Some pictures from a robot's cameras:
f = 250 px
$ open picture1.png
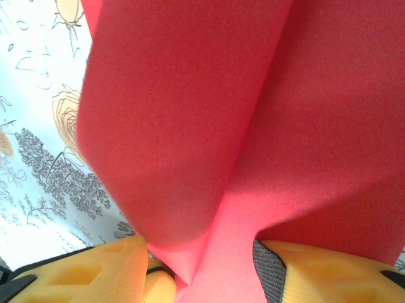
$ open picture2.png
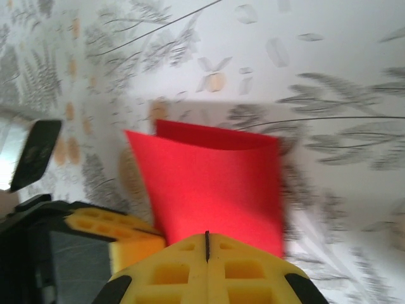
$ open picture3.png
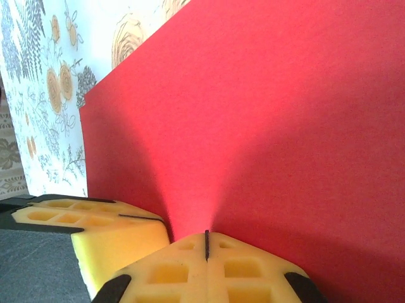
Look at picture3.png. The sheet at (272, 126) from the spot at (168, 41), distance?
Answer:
They're about 53 mm apart.
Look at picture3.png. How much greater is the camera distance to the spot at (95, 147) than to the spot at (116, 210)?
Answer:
Around 44 mm deeper.
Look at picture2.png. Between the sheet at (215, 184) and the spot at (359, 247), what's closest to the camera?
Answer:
The spot at (359, 247).
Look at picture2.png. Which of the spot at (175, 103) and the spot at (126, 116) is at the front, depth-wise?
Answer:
The spot at (175, 103) is closer to the camera.
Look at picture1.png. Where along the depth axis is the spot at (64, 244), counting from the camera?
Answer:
Close to 215 mm.
